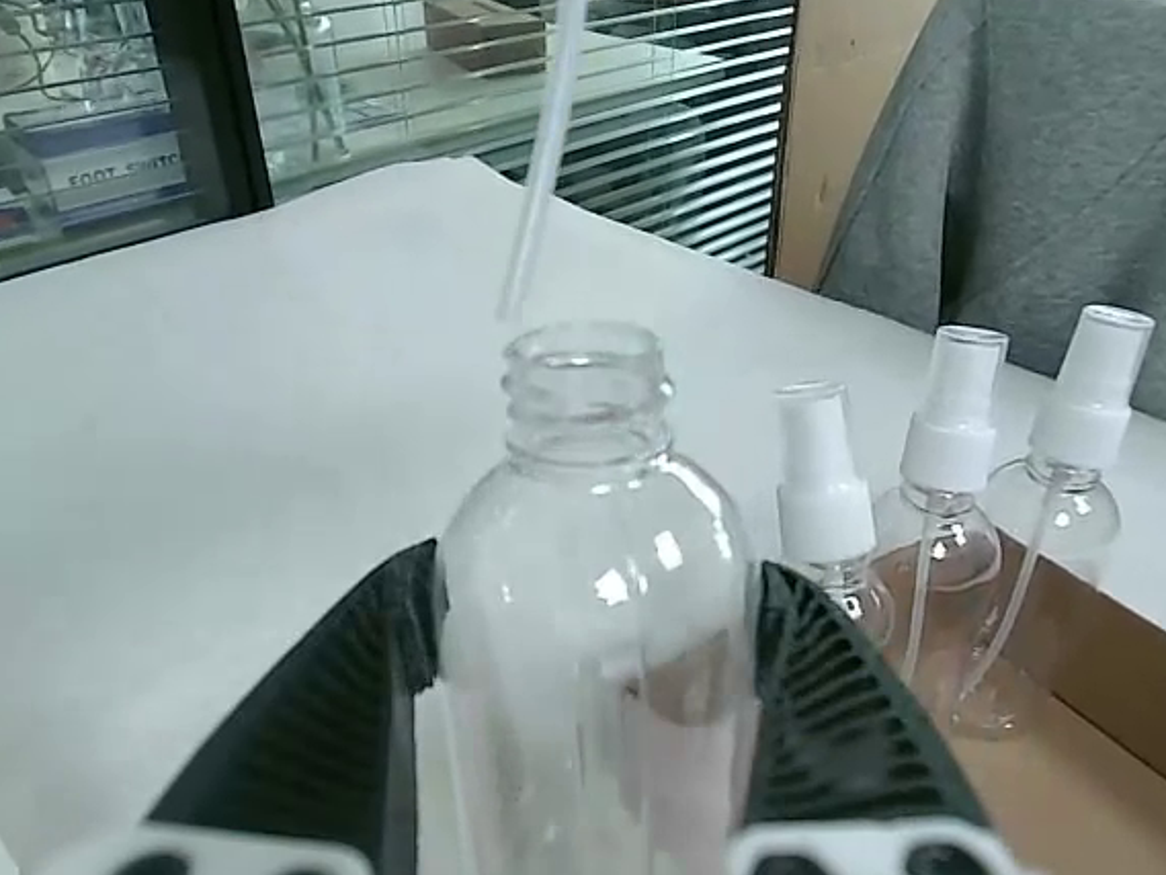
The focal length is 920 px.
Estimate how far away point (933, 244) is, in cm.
63.7
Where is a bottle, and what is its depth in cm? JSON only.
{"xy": [595, 642], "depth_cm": 11.5}
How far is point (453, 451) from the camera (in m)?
0.494
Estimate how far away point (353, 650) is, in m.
0.108
